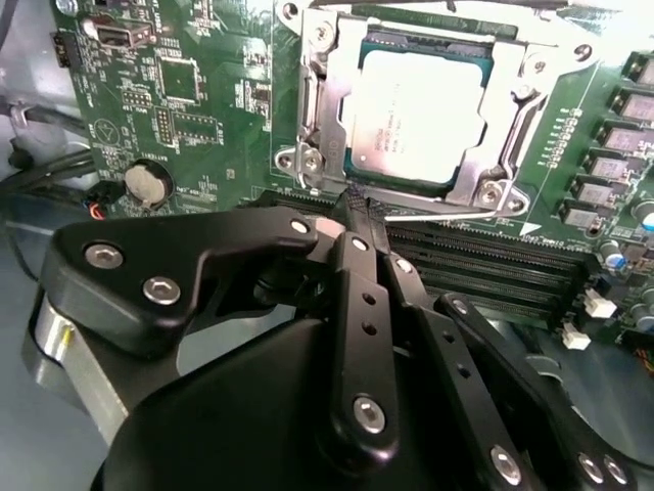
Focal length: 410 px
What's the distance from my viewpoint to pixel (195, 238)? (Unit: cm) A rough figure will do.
It's 9 centimeters away.
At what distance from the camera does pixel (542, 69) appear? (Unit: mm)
It's roughly 126 millimeters from the lens.
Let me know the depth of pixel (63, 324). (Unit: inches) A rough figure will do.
Close to 3 inches.
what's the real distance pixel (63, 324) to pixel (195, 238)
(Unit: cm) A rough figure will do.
Roughly 3 centimeters.
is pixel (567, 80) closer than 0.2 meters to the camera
Yes
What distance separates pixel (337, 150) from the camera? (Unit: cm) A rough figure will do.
Maybe 15 centimeters.
